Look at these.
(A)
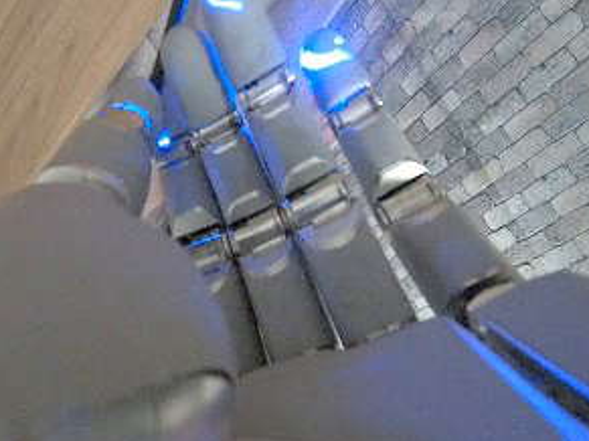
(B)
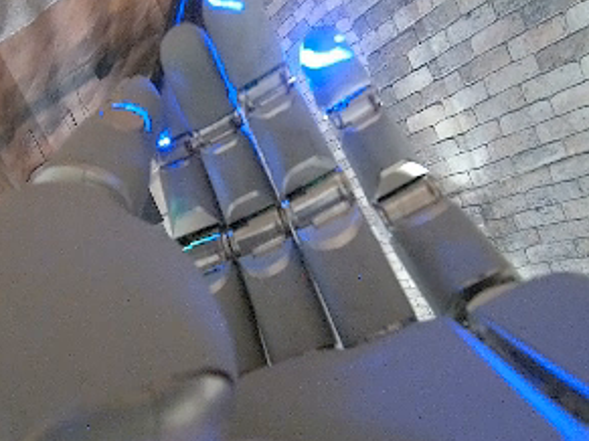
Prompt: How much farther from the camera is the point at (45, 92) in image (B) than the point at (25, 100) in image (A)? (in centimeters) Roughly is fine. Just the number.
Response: 7

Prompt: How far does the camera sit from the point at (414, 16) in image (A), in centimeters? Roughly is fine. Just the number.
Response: 43

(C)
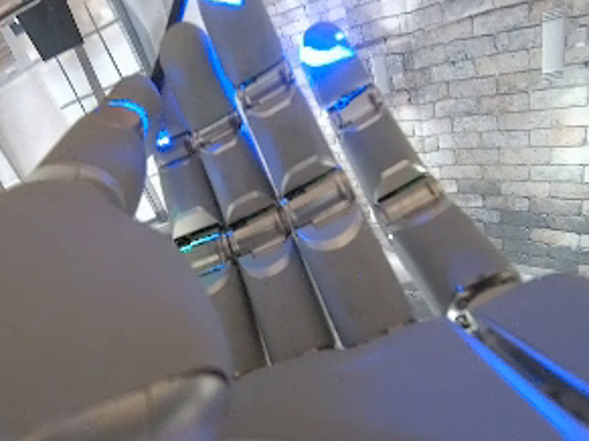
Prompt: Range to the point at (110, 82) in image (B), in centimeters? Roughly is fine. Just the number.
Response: 52

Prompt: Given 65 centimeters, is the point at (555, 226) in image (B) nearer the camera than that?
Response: Yes.

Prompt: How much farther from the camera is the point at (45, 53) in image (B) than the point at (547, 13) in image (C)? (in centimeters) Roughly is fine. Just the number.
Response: 8

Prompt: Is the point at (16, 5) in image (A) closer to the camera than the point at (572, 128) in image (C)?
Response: Yes.

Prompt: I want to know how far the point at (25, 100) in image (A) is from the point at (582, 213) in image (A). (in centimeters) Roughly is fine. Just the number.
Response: 53

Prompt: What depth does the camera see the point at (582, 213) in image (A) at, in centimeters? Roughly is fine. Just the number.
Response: 42

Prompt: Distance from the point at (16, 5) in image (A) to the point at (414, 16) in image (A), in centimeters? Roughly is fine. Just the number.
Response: 35

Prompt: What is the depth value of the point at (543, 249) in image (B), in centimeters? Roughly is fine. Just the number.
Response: 47

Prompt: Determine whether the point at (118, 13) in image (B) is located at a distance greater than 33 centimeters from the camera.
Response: Yes.

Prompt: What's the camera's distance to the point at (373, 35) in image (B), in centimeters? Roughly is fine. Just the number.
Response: 44

